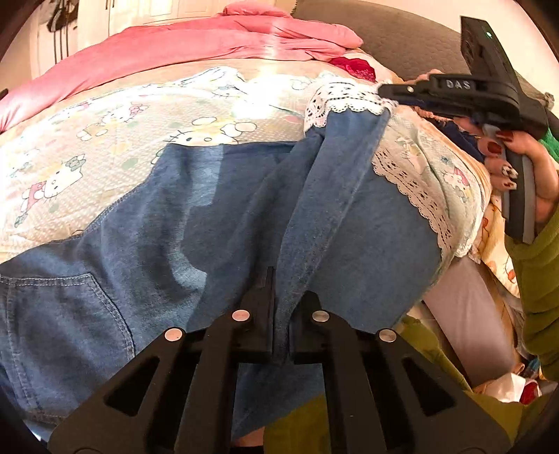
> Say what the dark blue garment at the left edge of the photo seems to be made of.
It seems to be made of denim fabric.
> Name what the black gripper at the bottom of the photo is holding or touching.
Dark blue fabric
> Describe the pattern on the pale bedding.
It is printed with small cartoon characters.
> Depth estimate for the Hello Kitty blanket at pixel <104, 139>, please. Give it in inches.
Depth: 8 in.
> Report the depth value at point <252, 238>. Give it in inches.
That's 6 in.
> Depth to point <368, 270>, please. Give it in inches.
Estimated at 6 in.
